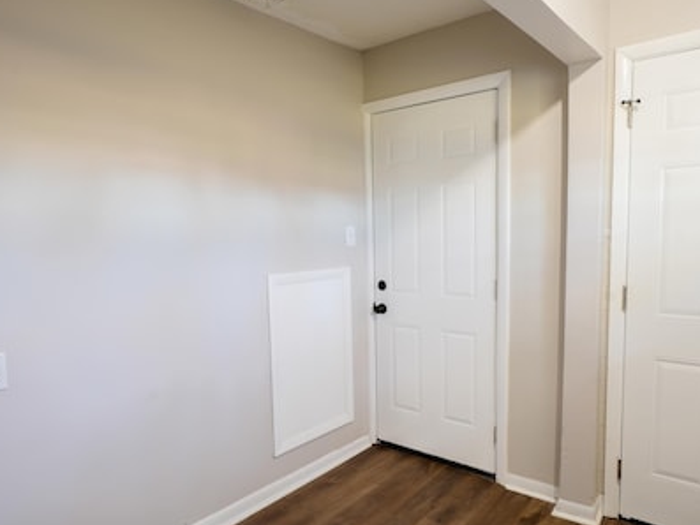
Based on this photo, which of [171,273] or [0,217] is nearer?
[0,217]

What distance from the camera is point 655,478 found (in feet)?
6.83

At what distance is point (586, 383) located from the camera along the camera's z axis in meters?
2.17

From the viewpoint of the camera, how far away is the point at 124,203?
191cm

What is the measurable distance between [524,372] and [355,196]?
139 centimetres

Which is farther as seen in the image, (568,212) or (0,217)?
(568,212)

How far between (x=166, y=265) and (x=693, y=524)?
2525 mm

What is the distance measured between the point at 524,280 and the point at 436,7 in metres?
1.43

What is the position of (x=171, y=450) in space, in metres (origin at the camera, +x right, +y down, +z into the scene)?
(-0.75, 0.80, 2.06)

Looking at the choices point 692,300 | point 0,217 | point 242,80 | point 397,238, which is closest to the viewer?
point 0,217

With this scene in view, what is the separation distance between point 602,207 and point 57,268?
2206 millimetres

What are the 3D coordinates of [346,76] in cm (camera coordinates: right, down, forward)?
(-1, -109, 289)

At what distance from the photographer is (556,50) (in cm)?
201

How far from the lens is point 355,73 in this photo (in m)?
2.95

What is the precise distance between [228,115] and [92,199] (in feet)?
2.40

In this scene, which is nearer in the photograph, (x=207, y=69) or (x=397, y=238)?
(x=207, y=69)

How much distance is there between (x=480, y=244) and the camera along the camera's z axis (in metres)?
2.57

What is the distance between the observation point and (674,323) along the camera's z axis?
2016mm

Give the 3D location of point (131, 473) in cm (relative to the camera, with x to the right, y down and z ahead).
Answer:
(-87, 84, 193)

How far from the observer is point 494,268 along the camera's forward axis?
253 centimetres

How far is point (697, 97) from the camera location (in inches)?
75.7

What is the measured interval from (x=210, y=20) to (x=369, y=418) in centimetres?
236

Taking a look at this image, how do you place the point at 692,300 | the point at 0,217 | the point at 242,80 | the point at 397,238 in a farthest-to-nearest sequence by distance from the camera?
1. the point at 397,238
2. the point at 242,80
3. the point at 692,300
4. the point at 0,217
